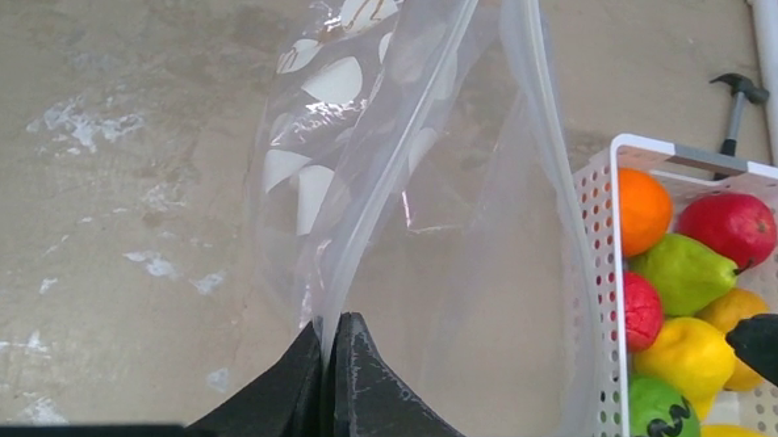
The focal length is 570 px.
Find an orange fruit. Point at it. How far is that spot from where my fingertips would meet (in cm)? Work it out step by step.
Where the fingertips would meet: at (338, 321), depth ≈ 14.8 cm
Orange fruit: at (644, 209), depth ≈ 45.3 cm
Forward = object depth - fingertip depth = 45.3 - 14.8 = 30.5 cm
Right of the fingertips ≈ 23.0 cm
Down from the fingertips ≈ -4.0 cm
Total distance = √(forward² + right² + down²) = √(30.5² + 23.0² + (-4.0)²) = 38.4 cm
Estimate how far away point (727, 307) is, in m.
0.49
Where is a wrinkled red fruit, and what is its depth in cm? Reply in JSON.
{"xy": [726, 219], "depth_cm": 49.0}
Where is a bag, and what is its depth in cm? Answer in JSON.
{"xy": [415, 213], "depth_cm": 47.8}
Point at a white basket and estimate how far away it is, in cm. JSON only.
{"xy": [760, 410], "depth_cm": 50.8}
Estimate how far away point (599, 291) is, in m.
0.45
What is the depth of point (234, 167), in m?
0.44
